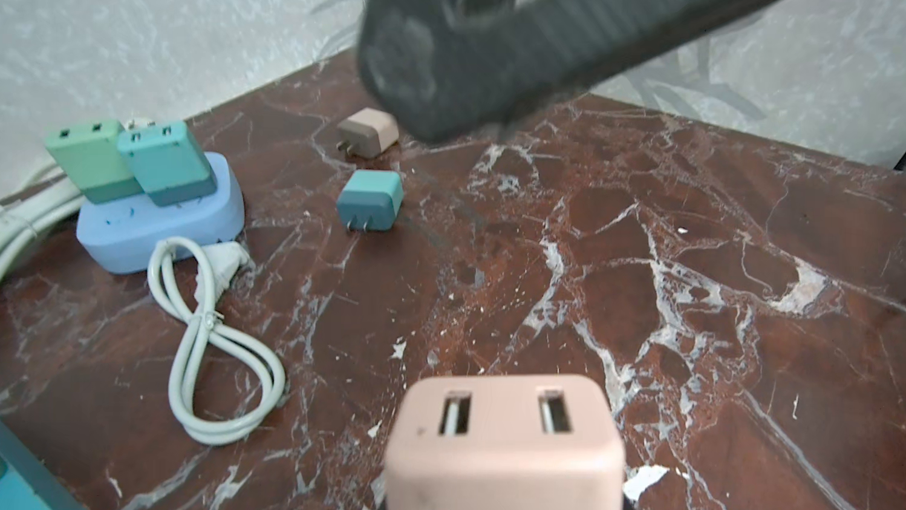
How wide do my fingers need to spread to hold the loose teal plug at x=371, y=202?
a) 0.049m b) 0.120m c) 0.076m
a
What depth does the camera see the beige plug at x=368, y=133 at?
a) 1.003m b) 0.627m c) 0.245m d) 0.392m
d
If I'm looking through this camera, how far away is the pink plug at x=504, y=496?
a) 0.066m b) 0.115m
a
